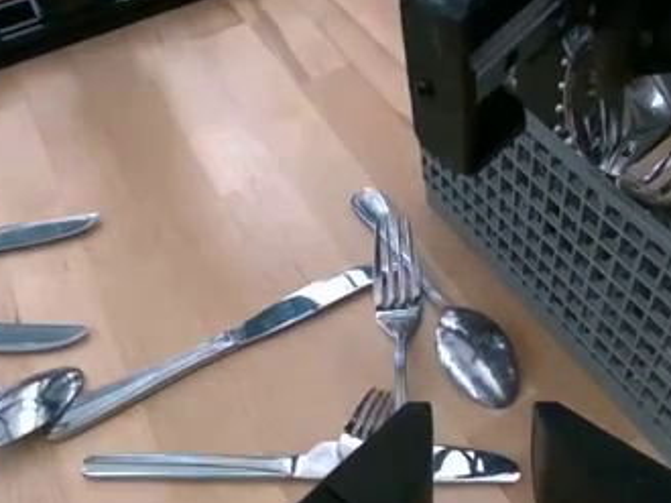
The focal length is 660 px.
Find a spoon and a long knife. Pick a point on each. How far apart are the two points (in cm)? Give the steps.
Spoon: at (472, 345), depth ≈ 36.0 cm
Long knife: at (102, 402), depth ≈ 36.0 cm
Offset across the image ≈ 20.5 cm
Depth offset = 36.0 - 36.0 = 0.0 cm
Total distance = sqrt(offset across the image^2 + depth offset^2) = sqrt(20.5^2 + 0.0^2) = 20.5 cm
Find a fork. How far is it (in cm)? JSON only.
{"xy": [399, 296], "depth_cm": 38.8}
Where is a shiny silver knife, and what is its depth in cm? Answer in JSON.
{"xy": [21, 235], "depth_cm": 43.5}
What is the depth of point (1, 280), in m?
0.419
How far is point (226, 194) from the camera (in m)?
0.451
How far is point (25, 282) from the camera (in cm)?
41.7
